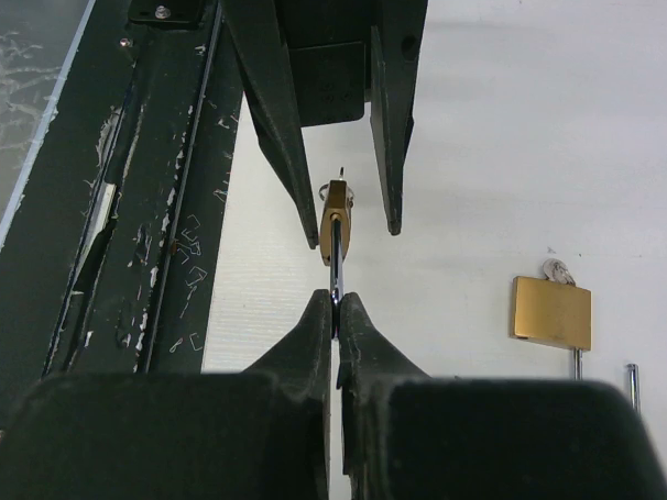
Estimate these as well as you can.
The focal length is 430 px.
Looking at this photo, what's the depth of the point at [138, 62]?
410 mm

What is the depth value of the point at [318, 267]?
332 mm

Compare the depth of the point at [465, 271] and the point at [502, 53]; which is closer to the camera?
the point at [465, 271]

